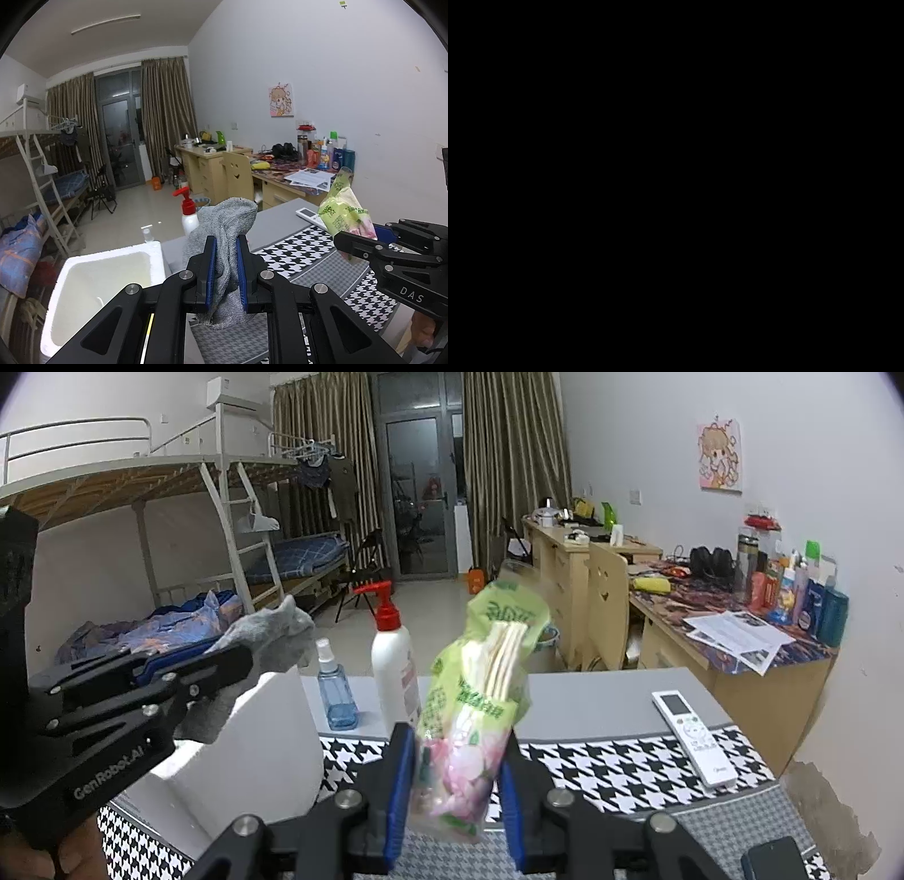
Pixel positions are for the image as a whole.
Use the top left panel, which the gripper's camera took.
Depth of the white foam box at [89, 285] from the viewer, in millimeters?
181 mm
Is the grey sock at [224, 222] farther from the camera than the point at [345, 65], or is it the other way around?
The point at [345, 65]
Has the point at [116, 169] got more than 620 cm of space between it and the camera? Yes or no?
No
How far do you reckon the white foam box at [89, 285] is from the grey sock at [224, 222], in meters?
0.253 m
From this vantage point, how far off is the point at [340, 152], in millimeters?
995 mm
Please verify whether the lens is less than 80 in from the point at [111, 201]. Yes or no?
No
